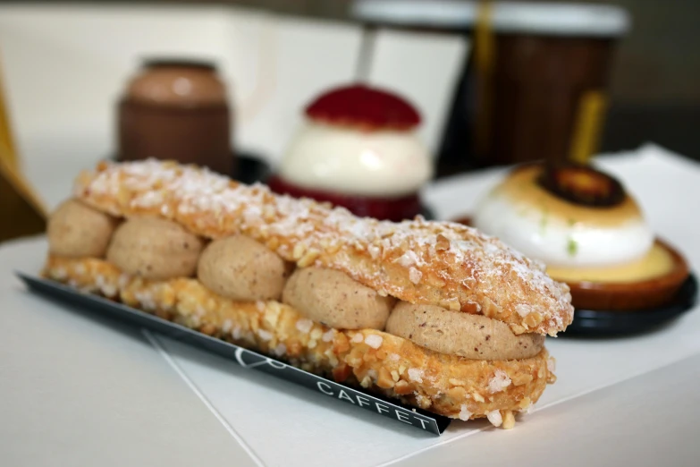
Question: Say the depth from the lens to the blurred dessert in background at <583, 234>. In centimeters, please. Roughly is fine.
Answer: 32 centimetres

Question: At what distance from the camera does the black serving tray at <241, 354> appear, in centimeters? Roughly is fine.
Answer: 28 centimetres

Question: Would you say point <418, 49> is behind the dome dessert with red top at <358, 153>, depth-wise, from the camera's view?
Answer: yes

